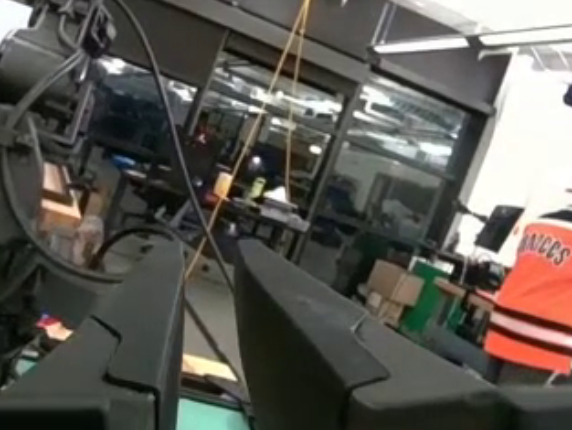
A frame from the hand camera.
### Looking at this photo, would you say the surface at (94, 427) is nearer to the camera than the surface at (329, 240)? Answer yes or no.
yes

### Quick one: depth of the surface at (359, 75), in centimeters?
approximately 475 centimetres

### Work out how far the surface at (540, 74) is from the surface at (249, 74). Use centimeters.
approximately 235 centimetres

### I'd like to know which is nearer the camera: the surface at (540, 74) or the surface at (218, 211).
the surface at (218, 211)

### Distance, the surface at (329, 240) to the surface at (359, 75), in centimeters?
approximately 132 centimetres

